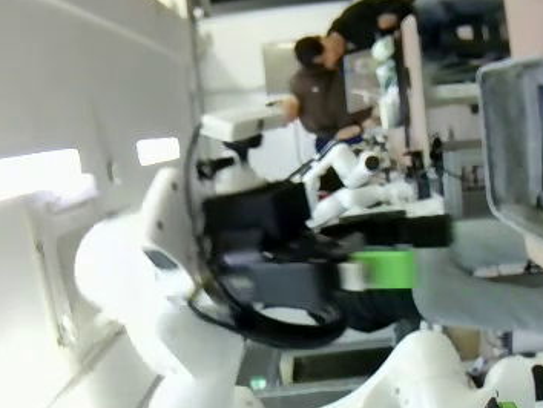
Prompt: depth check: pixel (224, 220) vs pixel (298, 286), which is farther
Response: Pixel (224, 220)

Prompt: depth check: pixel (506, 138) vs pixel (174, 42), which is farther
Response: Pixel (174, 42)

Prompt: depth check: pixel (45, 17) vs pixel (200, 183), which is farther
Response: Pixel (45, 17)

Prompt: How far from pixel (45, 17) is pixel (298, 286)? A rough figure will do. Write numbers in words.
Response: Three hundred twenty-eight centimetres

